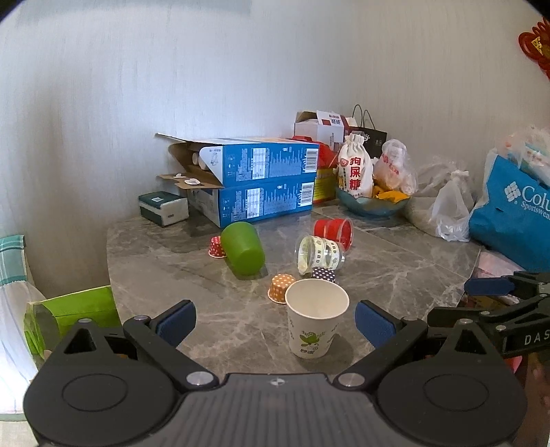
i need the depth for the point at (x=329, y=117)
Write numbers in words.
Ninety-one centimetres
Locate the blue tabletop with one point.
Not in the image
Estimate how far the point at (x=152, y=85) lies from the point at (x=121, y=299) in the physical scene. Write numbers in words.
Sixty centimetres
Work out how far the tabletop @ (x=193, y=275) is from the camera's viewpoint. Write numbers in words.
Forty-four centimetres
